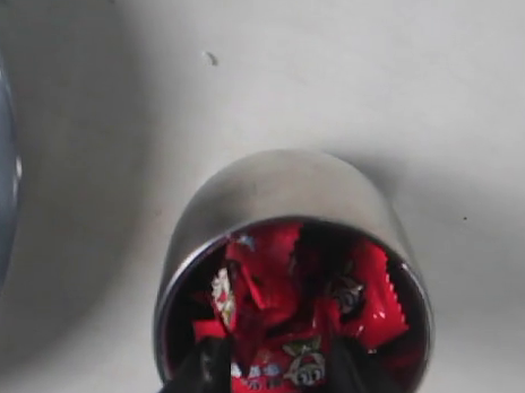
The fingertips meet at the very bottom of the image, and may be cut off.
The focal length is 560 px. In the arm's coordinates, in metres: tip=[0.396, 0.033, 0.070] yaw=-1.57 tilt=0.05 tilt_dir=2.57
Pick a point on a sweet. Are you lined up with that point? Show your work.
Sweet: pixel (269, 370)
Where the gripper would land: (283, 327)
Error right in the image ≈ -0.003 m
Error up in the image ≈ -0.012 m
Image right, in the arm's axes = (cos(yaw), sin(yaw)) = (cos(-1.57), sin(-1.57)) = (0.001, -1.000)
Image up, in the arm's axes = (-sin(yaw), cos(yaw)) = (1.000, 0.001)
Move = error right × image right + error up × image up = -0.003 × (0.001, -1.000) + (-0.012) × (1.000, 0.001) = (-0.012, 0.003) m
Target = tip + move = (0.396, 0.033) + (-0.012, 0.003) = (0.384, 0.036) m
Distance to move = √((-0.012)² + 0.003²) = 0.012 m
Lined up (within 0.02 m)? 0.012 < 0.02, so yes
